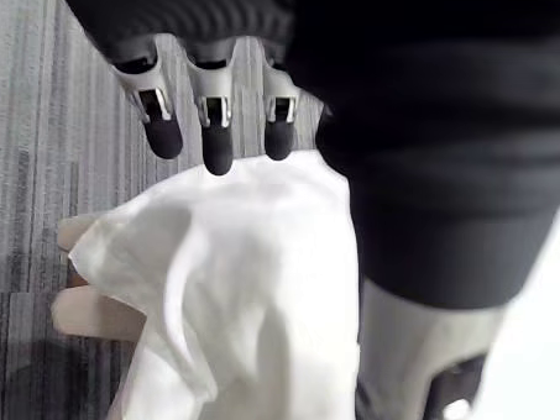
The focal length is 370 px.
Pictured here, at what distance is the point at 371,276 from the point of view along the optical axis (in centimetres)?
6.7

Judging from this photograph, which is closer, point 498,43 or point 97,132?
point 498,43

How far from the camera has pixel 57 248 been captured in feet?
1.837

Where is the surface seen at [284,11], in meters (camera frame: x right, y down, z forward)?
(0.001, -0.033, 0.062)

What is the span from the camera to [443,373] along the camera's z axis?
66 mm

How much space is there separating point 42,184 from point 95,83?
0.211 metres

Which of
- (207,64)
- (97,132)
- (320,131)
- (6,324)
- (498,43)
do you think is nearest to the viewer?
(498,43)

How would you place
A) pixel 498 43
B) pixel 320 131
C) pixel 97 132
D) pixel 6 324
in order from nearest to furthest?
pixel 498 43 → pixel 320 131 → pixel 6 324 → pixel 97 132

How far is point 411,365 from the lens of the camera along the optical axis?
67 millimetres

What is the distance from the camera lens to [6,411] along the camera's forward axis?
1.577 ft

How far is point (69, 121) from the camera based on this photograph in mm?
605

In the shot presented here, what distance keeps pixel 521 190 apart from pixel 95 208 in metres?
0.654

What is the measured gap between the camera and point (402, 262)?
6.0cm

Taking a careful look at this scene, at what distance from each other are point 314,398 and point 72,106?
630 mm

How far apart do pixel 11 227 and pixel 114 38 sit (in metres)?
0.568

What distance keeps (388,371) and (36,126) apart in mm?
657

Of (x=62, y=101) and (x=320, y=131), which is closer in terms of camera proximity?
(x=320, y=131)

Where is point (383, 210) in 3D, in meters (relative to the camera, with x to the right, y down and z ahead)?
(0.016, 0.000, 0.059)

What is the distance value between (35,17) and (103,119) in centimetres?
18.3

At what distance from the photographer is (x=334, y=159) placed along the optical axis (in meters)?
0.062

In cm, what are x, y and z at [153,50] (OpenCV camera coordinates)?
(-3.9, -4.9, 11.3)

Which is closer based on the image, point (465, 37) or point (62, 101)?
point (465, 37)

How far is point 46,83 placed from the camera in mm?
588
